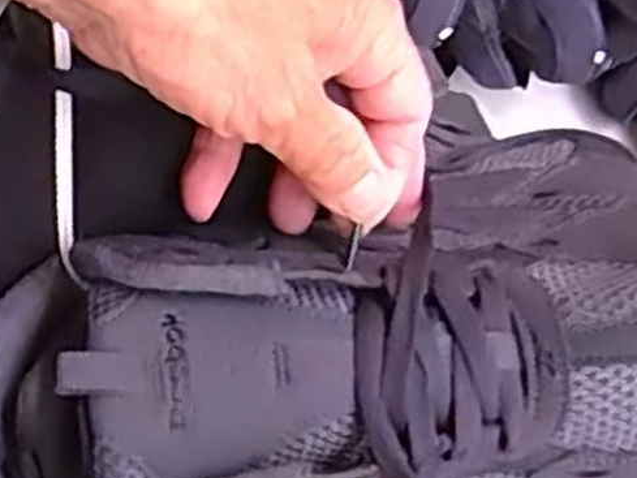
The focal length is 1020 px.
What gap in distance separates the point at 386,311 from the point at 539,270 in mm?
52

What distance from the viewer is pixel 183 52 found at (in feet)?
0.793

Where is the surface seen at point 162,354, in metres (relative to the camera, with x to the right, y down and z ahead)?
(-0.043, 0.032, 0.274)

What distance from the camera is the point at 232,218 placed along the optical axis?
31.9 cm

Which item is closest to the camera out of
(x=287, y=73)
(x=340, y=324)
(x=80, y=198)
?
(x=287, y=73)

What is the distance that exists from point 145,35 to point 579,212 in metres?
0.167

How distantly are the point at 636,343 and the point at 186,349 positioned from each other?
0.407ft

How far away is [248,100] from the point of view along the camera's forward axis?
0.826 ft

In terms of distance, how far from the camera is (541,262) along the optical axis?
316 millimetres

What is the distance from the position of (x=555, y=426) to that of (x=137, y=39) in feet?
0.522

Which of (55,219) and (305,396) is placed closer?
(305,396)

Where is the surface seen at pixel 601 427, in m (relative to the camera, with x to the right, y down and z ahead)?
(0.079, 0.054, 0.301)

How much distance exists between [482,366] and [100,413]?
0.347 ft

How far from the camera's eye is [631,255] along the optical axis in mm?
318

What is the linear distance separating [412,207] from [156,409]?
110 mm

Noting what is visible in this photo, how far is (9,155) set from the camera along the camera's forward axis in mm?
311

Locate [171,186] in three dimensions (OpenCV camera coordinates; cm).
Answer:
(-4.6, -1.6, 31.4)

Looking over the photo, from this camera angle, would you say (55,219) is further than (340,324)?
Yes

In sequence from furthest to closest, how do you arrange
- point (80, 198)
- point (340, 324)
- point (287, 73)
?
point (80, 198) → point (340, 324) → point (287, 73)

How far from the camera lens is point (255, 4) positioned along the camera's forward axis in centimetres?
24.7

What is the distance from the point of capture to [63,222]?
31.7 cm

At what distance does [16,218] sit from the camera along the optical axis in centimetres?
31.8
